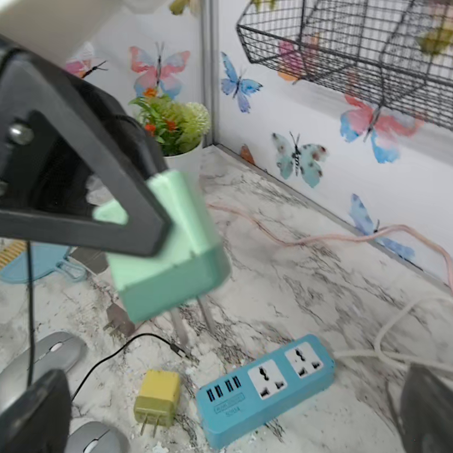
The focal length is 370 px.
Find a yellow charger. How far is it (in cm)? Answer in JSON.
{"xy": [155, 406], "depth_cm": 38.3}
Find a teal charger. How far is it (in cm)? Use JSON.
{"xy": [159, 281], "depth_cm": 12.9}
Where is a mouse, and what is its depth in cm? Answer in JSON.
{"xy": [57, 350], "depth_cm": 44.0}
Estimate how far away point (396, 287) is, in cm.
54.8
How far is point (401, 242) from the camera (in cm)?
60.9
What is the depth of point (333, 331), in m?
0.488
